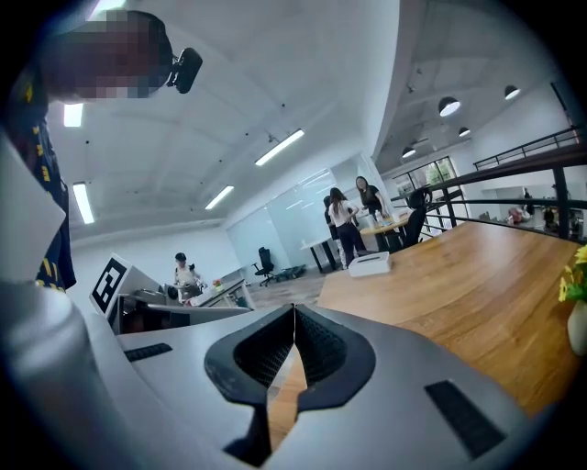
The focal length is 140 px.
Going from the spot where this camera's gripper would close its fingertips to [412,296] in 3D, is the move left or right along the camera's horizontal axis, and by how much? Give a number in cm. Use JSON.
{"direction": "right", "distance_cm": 38.1}

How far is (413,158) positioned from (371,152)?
3.223 meters

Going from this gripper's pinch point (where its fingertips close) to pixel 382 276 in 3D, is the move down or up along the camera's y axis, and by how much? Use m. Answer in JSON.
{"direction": "down", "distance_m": 0.133}

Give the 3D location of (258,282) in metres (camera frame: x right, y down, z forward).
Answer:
(-1.271, 1.652, 4.653)

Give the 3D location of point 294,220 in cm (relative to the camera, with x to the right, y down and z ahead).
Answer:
(1.5, -40.6, 384.2)

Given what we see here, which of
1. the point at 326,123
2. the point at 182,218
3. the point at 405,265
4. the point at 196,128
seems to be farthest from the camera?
the point at 182,218

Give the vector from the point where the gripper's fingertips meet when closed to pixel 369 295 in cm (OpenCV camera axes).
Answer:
(29.6, 17.9, 36.8)

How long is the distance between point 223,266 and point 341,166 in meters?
4.818

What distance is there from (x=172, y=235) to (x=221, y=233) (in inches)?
68.23

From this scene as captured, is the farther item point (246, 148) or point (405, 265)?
point (246, 148)

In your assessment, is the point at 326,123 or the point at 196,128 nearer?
the point at 196,128

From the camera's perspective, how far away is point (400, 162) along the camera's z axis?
4.031 m

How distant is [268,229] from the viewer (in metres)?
4.217

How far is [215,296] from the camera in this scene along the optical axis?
1625 millimetres

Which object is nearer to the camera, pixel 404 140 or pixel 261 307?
pixel 261 307

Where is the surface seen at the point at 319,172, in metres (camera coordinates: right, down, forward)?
(0.651, -1.627, 3.355)

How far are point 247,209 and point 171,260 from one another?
281.2cm

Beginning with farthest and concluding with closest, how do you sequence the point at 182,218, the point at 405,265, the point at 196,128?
the point at 182,218 > the point at 196,128 > the point at 405,265

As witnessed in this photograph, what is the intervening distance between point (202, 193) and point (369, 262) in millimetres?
4860

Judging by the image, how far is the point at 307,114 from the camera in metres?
2.521

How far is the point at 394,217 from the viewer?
1.397 metres

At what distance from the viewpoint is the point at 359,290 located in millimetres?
535

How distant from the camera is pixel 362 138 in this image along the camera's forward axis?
9.167ft

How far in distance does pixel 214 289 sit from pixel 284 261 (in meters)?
2.492

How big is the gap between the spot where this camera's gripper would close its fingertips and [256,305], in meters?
3.104

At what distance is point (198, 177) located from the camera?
3.293 metres

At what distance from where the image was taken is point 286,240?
4.037m
